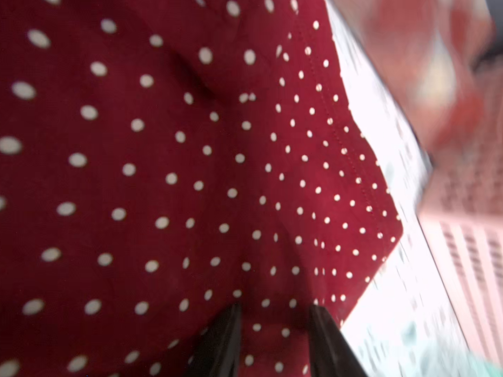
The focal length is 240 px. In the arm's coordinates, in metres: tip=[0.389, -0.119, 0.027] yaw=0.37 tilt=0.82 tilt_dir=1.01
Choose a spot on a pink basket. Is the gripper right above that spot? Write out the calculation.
Pink basket: at (489, 211)
Where the gripper would land: (260, 312)
Offset right in the image ≈ 0.185 m
Offset up in the image ≈ 0.030 m
Image right, in the arm's axes = (cos(yaw), sin(yaw)) = (cos(0.37), sin(0.37)) = (0.932, 0.362)
Image up, in the arm's axes = (-sin(yaw), cos(yaw)) = (-0.362, 0.932)
Move = offset right · image right + offset up · image up = 0.185 · (0.932, 0.362) + 0.030 · (-0.362, 0.932) = (0.162, 0.095) m
Goal = tip + move = (0.389, -0.119) + (0.162, 0.095) = (0.551, -0.024) m
Length of the move = √(0.162² + 0.095²) = 0.188 m
Lined up (within 0.02 m)? 0.188 ≥ 0.02, so no
